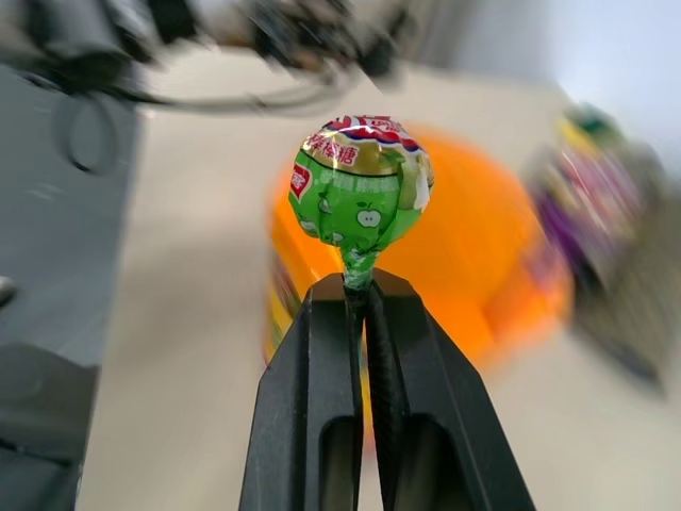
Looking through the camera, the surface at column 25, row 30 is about 244mm away.
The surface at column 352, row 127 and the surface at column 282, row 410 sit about 55mm from each other.
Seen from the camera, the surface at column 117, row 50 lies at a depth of 269mm.
